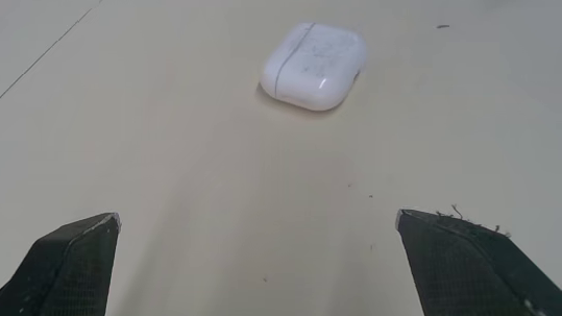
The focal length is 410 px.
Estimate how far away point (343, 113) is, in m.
0.207
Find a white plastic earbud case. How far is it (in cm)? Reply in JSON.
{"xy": [310, 73], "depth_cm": 19.9}
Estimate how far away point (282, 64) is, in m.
0.206
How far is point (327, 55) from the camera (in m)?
0.206
